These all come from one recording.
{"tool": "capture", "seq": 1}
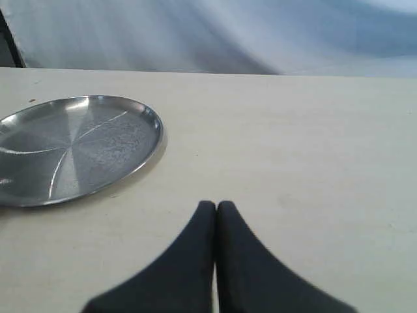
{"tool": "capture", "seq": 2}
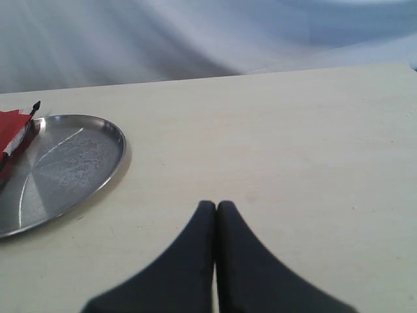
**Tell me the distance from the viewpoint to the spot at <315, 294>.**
Maybe 0.06 meters.

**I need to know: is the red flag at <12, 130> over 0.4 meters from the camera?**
Yep.

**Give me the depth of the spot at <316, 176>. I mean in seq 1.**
The depth is 0.41 meters.

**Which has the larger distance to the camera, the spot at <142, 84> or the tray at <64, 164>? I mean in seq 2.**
I think the spot at <142, 84>.

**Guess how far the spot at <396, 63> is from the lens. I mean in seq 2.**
0.68 meters from the camera.

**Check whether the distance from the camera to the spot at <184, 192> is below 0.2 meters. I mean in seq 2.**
Nope.

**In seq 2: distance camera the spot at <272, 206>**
It's about 0.37 meters away.

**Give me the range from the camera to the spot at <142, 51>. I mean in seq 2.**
It's 0.97 meters away.

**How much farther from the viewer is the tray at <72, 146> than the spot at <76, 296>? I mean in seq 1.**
My estimate is 0.19 meters.

